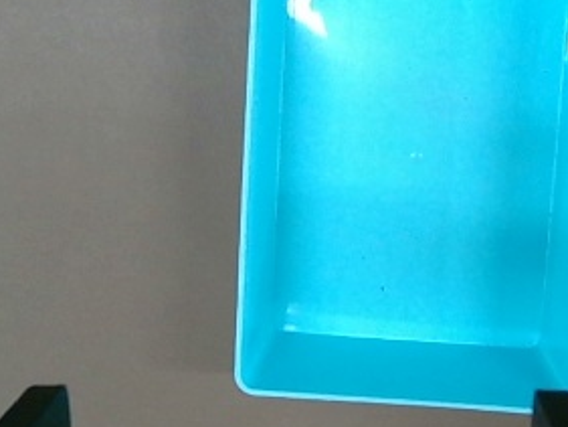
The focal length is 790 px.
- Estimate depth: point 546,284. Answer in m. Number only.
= 0.622
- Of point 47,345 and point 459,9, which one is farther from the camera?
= point 47,345
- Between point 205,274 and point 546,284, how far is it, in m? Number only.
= 0.277
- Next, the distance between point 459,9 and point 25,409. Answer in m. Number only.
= 0.515
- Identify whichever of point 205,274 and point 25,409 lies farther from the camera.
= point 205,274
